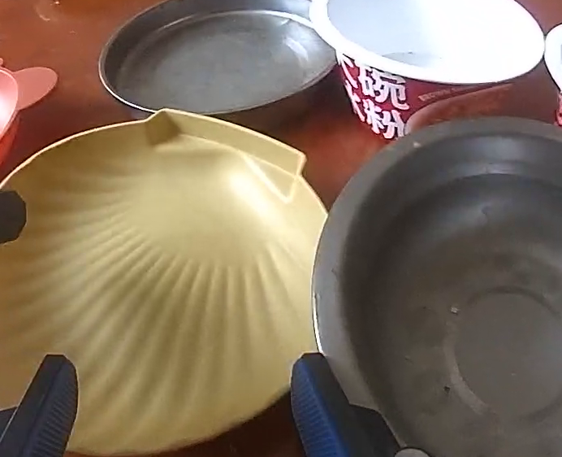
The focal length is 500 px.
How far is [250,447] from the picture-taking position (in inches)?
5.88

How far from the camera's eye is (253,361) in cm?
15.5

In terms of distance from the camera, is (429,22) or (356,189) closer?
(356,189)

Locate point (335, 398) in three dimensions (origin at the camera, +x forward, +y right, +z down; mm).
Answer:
(99, 12, 35)

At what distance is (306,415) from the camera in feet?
0.34

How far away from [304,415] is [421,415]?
5.4cm

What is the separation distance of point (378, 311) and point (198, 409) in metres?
0.06

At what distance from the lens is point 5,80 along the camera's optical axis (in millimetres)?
256

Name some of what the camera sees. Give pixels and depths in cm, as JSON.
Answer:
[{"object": "flat steel pan", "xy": [217, 58], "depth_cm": 28.5}, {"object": "steel bowl", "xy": [518, 309], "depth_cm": 16.6}, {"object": "yellow shell plate", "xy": [144, 269], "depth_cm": 18.1}]

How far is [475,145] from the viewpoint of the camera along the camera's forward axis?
0.17 meters

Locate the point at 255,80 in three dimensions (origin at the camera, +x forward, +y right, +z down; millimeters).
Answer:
(268, -12, -81)

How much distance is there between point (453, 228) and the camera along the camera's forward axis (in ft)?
0.57

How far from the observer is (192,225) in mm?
195

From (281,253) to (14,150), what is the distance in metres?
0.17

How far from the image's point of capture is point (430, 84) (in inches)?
7.15

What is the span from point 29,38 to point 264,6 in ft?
0.63

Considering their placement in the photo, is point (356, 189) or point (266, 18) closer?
point (356, 189)
